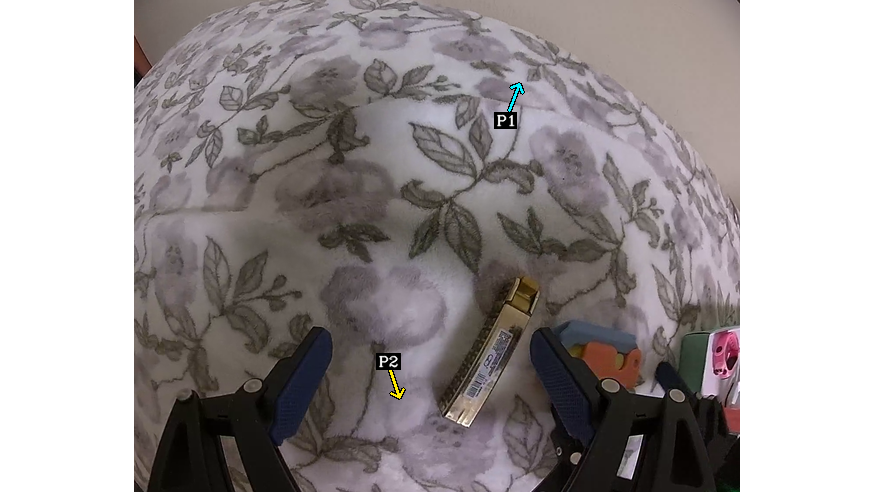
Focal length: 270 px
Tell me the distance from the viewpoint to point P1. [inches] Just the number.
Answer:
7.6
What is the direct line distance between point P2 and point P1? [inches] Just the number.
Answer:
9.7
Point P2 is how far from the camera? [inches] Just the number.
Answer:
4.9
